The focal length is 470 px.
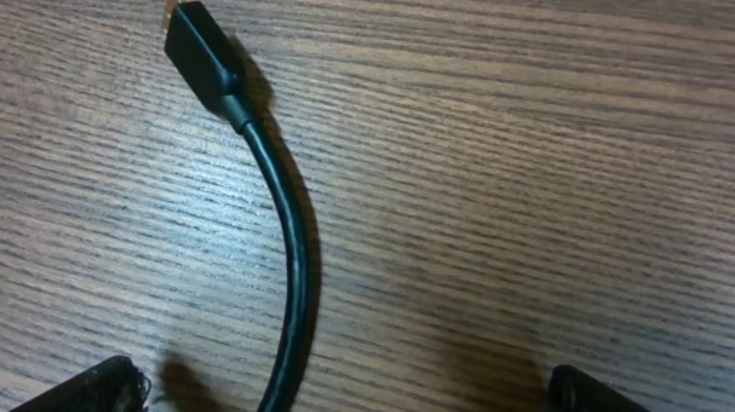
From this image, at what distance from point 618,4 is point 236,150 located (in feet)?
0.320

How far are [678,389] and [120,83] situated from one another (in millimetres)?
148

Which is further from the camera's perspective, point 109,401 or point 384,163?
point 384,163

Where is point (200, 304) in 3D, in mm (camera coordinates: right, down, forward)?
(-39, 23, 106)

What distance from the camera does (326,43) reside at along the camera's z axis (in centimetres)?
11.4

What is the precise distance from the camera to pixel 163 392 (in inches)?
4.06

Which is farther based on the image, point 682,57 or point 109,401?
point 682,57

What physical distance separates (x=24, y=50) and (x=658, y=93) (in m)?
0.156

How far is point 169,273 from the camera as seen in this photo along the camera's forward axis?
0.351 ft

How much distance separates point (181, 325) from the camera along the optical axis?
0.105 meters

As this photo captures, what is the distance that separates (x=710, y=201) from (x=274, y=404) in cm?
10.8

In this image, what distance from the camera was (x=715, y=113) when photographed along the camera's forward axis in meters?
0.110

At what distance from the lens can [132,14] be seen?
4.56 inches

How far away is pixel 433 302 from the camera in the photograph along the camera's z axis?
10.5 cm

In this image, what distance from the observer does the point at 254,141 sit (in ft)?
0.337

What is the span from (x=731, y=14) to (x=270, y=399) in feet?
0.453

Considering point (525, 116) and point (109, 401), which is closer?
point (109, 401)

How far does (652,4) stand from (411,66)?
5.9cm

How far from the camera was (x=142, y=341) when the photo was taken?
0.105 m

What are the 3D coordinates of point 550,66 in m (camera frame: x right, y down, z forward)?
(0.043, -0.033, 0.112)

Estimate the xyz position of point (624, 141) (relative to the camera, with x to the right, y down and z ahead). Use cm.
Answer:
(5.9, -1.5, 10.9)
